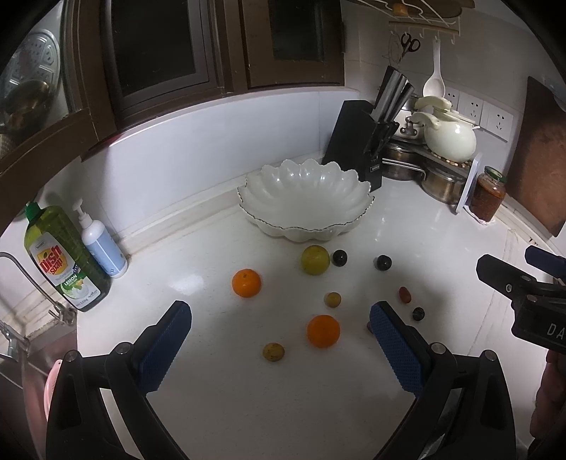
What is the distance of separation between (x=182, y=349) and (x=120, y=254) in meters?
0.256

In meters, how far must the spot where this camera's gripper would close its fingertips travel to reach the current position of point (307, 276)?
0.238

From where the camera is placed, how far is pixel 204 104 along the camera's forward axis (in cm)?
38.7

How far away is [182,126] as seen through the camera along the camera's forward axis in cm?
36.4

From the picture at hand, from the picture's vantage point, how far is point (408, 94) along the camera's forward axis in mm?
331

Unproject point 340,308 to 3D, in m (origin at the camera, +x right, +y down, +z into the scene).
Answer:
(0.090, 0.104, 0.312)

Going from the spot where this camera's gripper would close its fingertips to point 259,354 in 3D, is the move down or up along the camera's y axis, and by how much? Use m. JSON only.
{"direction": "down", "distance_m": 0.121}

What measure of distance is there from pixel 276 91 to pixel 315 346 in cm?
54.9

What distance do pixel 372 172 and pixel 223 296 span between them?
45.1 centimetres

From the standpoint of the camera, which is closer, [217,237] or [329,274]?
[329,274]

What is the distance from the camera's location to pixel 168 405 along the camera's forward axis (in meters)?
0.206

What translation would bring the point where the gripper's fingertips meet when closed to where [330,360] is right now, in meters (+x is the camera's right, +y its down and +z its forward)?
(0.068, 0.127, 0.124)

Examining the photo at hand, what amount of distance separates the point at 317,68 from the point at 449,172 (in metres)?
0.482

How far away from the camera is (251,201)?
0.469m

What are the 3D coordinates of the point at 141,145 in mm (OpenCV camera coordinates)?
(-273, -186, 333)

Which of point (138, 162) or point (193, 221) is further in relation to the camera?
point (193, 221)

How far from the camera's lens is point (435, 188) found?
49.2 centimetres

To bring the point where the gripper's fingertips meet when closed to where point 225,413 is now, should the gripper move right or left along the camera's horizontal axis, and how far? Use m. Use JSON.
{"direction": "left", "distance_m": 0.069}

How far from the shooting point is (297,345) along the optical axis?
276mm

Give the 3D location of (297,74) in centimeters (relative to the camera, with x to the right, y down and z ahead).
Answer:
(4.8, -46.7, 48.5)

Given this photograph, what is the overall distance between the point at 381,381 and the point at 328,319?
0.388 feet

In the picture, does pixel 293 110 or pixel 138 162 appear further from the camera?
pixel 293 110

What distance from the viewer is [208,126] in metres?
0.397

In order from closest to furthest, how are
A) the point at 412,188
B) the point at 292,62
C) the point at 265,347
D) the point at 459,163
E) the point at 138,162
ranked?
the point at 265,347 → the point at 138,162 → the point at 459,163 → the point at 292,62 → the point at 412,188

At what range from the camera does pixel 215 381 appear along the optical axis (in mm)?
240

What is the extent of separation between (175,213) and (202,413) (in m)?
0.408

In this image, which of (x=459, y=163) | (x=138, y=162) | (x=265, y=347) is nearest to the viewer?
(x=265, y=347)
